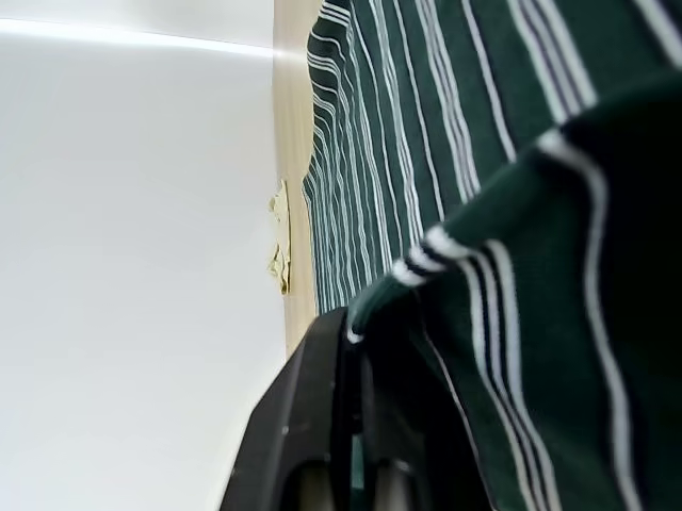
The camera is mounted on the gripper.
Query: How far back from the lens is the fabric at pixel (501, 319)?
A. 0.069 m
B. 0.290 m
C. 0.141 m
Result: A.
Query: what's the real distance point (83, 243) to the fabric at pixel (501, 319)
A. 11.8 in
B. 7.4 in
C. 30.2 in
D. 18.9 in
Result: C.
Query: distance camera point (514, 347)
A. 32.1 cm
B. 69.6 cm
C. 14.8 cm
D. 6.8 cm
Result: D.
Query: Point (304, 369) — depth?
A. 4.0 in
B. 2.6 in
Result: B.
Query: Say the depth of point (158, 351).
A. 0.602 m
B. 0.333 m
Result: A.
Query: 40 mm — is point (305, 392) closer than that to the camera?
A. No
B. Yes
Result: A.
